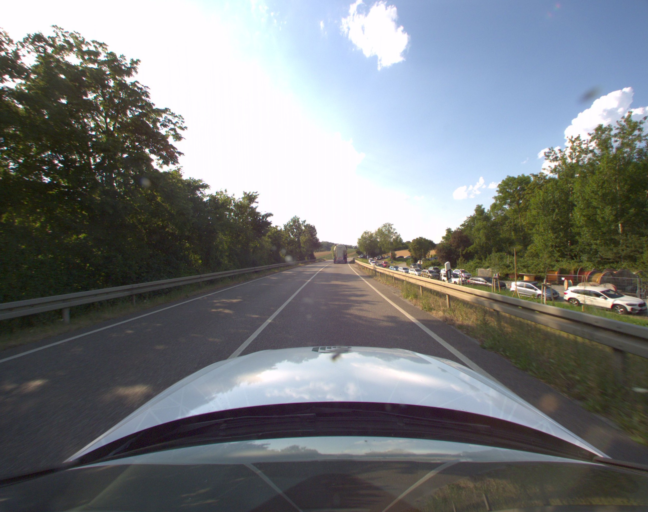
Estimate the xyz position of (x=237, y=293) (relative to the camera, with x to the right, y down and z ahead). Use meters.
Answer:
(-4.06, 1.72, 10.77)

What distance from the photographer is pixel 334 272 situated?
972 inches

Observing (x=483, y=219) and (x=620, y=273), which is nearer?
(x=620, y=273)

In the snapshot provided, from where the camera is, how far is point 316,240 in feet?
227

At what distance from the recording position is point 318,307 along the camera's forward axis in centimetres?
760

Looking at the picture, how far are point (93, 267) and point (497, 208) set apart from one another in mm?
74482

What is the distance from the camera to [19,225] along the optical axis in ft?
29.7

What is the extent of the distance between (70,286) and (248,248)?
1727 cm

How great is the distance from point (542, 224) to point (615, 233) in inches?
351

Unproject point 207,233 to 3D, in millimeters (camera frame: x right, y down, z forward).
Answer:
(-9245, -1548, 18482)

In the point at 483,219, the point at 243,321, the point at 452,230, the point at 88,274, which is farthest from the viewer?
the point at 452,230

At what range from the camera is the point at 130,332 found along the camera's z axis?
17.2 ft

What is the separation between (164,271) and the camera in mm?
12653

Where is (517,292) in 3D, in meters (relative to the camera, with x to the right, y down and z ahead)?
(16.66, 3.30, 21.32)

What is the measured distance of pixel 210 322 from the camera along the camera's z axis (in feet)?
19.5

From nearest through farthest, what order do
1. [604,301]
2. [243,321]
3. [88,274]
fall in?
[243,321] → [88,274] → [604,301]

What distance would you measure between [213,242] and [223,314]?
1380 centimetres

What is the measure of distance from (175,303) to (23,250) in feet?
14.9

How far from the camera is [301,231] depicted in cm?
5987

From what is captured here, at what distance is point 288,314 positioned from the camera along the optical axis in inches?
262

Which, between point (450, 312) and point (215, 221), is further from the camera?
point (215, 221)

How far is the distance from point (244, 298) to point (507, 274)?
141 feet

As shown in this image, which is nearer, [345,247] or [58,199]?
[58,199]
